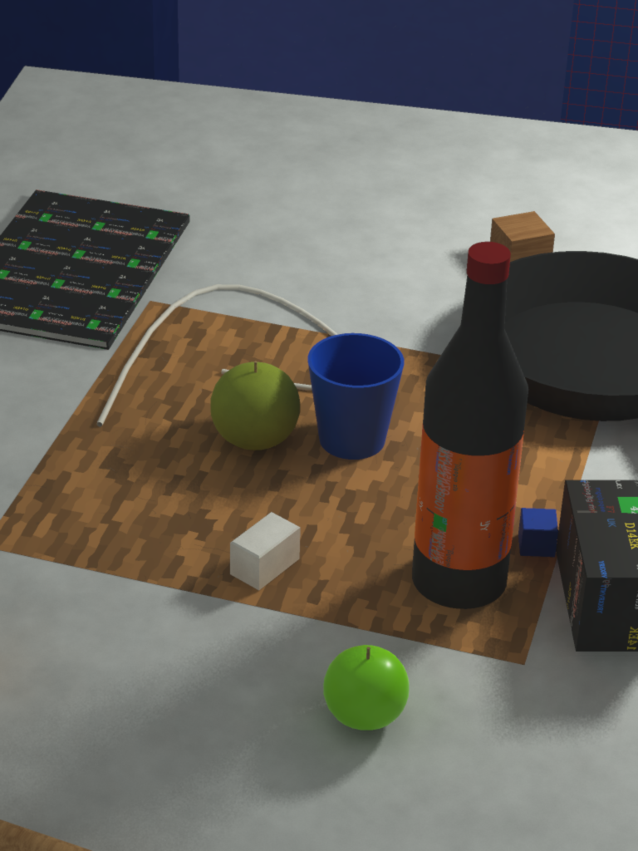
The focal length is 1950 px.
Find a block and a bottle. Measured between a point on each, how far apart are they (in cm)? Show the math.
Block: at (265, 551), depth ~ 151.5 cm
Bottle: at (471, 447), depth ~ 142.7 cm
Difference in the image plane ~ 17.4 cm
Depth difference = 151.5 - 142.7 = 8.8 cm
Total distance = sqrt(difference in the image plane**2 + depth difference**2) = sqrt(17.4**2 + 8.8**2) = 19.5 cm
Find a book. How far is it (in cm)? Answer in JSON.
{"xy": [80, 266], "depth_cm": 189.4}
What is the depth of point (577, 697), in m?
1.444
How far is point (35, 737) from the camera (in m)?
1.396
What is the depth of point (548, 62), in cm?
433.7
